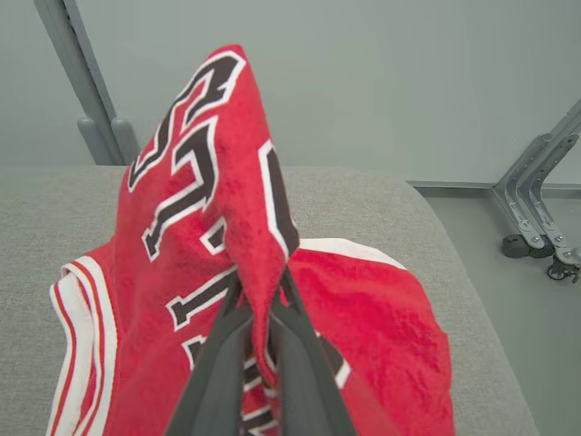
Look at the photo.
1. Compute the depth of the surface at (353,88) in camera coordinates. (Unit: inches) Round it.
24 inches
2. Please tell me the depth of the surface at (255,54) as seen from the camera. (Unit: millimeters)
518 millimeters
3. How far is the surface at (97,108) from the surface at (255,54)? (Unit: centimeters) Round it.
33 centimeters
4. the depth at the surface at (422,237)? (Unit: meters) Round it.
0.33 meters
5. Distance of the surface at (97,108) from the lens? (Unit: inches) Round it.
21 inches
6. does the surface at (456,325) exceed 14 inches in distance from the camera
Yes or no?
no
